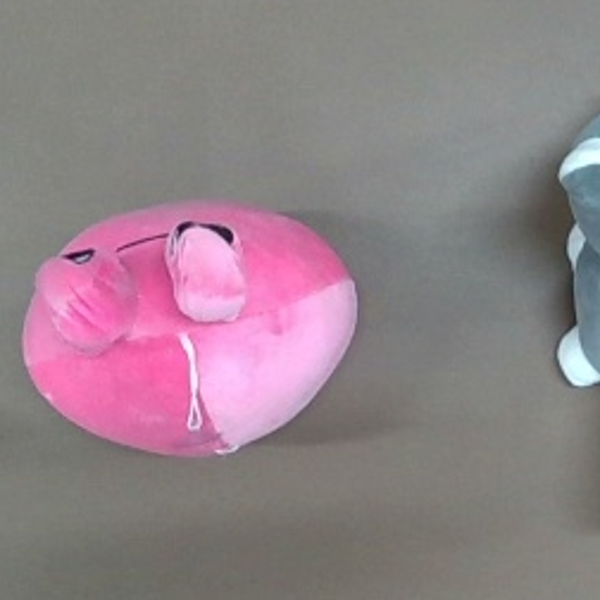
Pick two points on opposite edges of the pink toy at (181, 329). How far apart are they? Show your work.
Physical size: about 18.0 cm
Edges: (25, 329), (353, 329)
Apparent size = 353 - 25 = 328 px
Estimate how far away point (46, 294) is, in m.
0.428
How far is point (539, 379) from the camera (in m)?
0.618
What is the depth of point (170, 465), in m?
0.624
